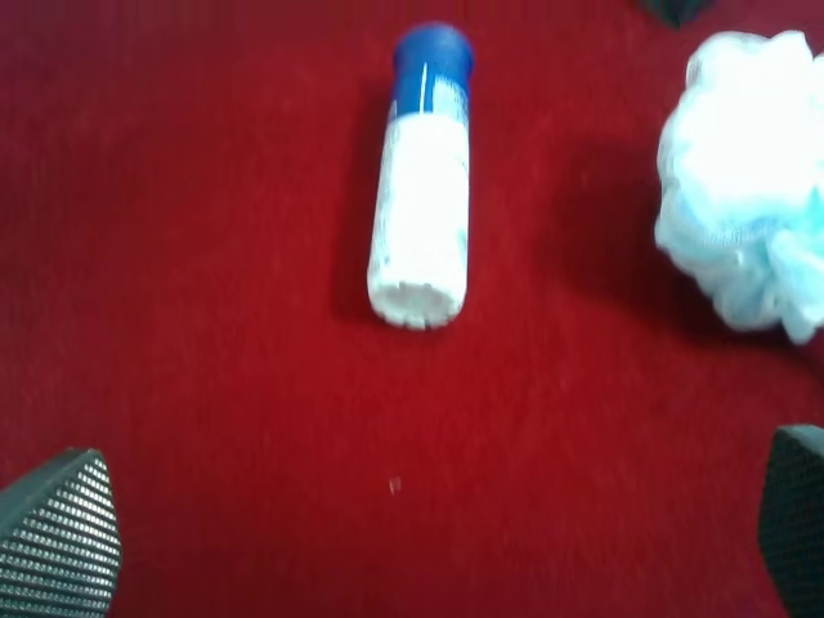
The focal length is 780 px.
[request] how much further forward from the gripper tips to the loofah @ (752, 180)
I need it in mm. No need to be exact. Answer in JSON.
[reply] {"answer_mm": 245}
[request] how much further forward from the gripper tips to the bottle @ (420, 187)
I need it in mm. No need to be exact. Answer in JSON.
[reply] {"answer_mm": 292}
[request] How far apart sideways are the gripper tips and the loofah @ (752, 180), and in what direction (mm)? No need to be exact. Answer in JSON. Use signs: + is left.
[reply] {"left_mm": -149}
